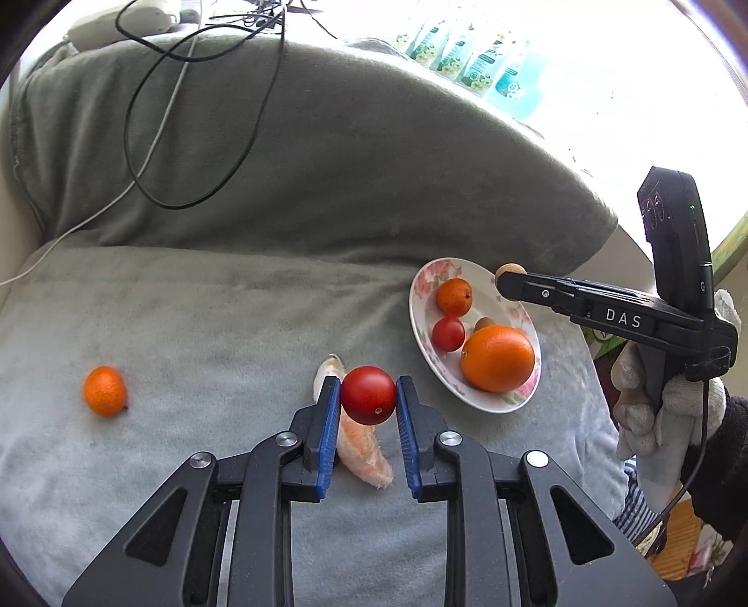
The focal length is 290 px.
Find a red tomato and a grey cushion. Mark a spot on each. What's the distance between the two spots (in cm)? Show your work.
Red tomato: pixel (369, 395), depth ~ 10.7 cm
Grey cushion: pixel (210, 318), depth ~ 21.1 cm
Offset in the image plane ~ 13.3 cm
Depth offset = 21.1 - 10.7 = 10.4 cm
Straight-line distance = sqrt(offset in the image plane**2 + depth offset**2) = sqrt(13.3**2 + 10.4**2) = 16.9 cm
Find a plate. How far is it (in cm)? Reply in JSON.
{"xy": [423, 285], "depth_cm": 28.6}
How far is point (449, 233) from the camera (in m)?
0.323
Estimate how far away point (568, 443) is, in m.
0.275
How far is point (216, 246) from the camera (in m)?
0.264
